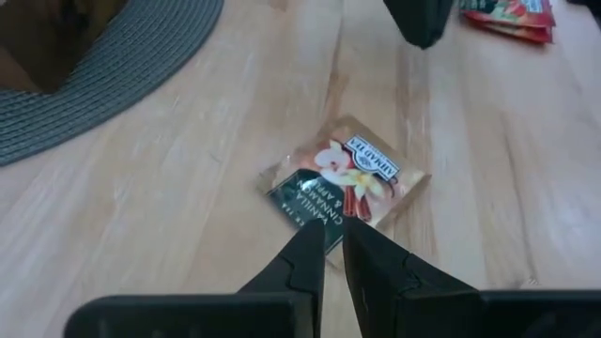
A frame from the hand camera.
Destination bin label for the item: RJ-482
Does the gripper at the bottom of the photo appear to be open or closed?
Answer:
Nearly closed, with a narrow gap.
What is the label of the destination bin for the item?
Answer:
The destination bin label is RJ-482.
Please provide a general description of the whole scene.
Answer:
A light wooden surface is seen from above, with a printed sachet lying near the centre. A brown object rests on a dark grey-green placemat at the upper left, and red packets lie at the upper right. Black gripper parts are visible along the bottom edge, and another black object intrudes at the top.
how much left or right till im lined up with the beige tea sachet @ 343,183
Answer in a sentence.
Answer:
That's 1 cm right.
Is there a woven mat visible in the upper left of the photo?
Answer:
Yes, there is.
